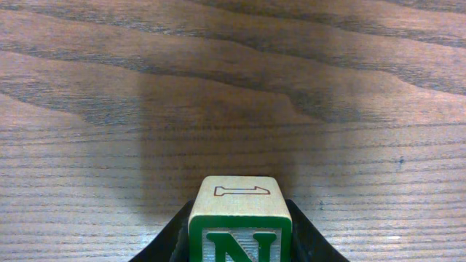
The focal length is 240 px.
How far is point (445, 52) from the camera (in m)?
0.093
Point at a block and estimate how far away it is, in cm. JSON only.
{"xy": [240, 226], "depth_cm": 6.9}
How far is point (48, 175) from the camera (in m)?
0.093
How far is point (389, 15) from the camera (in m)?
0.089
